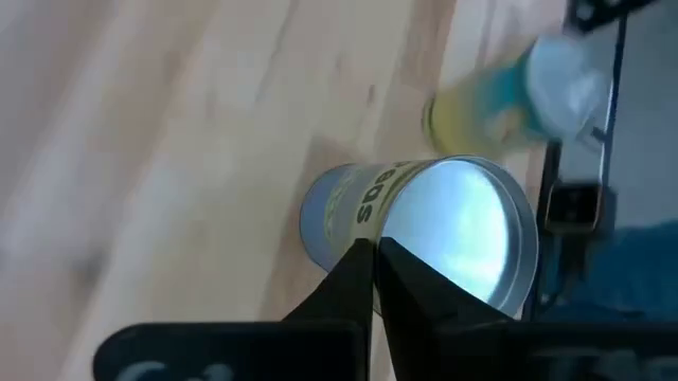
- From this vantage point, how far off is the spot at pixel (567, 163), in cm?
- 34.8 centimeters
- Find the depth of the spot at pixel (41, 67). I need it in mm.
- 182 millimeters
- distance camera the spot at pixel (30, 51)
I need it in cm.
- 18.0 centimeters
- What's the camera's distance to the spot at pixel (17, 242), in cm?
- 17.3 centimeters
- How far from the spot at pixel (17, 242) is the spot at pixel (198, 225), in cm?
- 8.6 centimeters
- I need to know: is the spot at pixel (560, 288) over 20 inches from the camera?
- no
